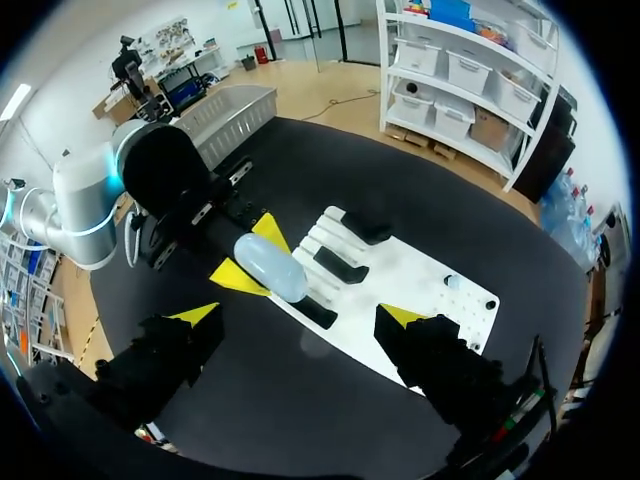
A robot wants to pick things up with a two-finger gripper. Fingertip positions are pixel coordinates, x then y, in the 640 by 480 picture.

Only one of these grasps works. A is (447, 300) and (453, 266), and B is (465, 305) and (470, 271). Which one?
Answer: A

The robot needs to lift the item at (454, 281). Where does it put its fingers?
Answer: [[449, 295], [454, 271]]

